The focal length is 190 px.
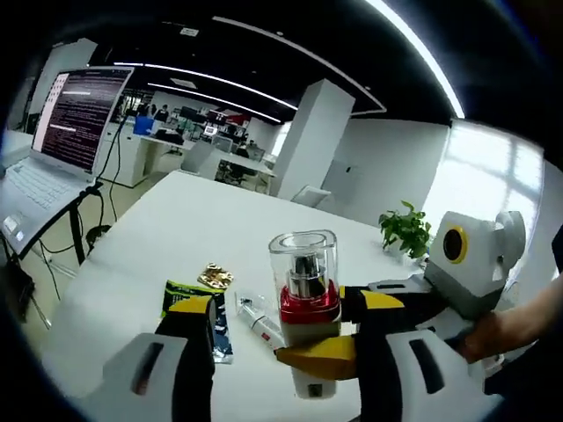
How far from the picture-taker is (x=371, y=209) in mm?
2934

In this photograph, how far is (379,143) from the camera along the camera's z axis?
9.935ft

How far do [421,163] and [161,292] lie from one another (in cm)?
314.9

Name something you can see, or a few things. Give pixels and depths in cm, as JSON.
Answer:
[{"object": "white desk", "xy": [176, 237], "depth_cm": 43.2}]

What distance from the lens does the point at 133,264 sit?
27.5cm

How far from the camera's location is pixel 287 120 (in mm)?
5220

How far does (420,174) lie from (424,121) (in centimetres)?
98.9

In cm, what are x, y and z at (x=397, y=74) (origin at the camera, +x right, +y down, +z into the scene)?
(158.9, -194.1, 174.7)

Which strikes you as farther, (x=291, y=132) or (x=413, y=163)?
(x=291, y=132)

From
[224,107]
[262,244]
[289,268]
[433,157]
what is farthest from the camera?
[224,107]

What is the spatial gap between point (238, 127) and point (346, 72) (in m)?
3.56

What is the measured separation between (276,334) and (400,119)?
3733mm

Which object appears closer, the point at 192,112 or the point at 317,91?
the point at 317,91

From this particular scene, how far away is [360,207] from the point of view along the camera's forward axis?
3163mm

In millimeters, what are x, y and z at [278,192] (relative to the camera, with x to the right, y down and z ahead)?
(-122, -310, 3123)

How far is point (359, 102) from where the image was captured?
10.520 ft

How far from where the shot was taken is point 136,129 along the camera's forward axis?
175.3 centimetres

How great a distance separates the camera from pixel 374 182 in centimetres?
299.8
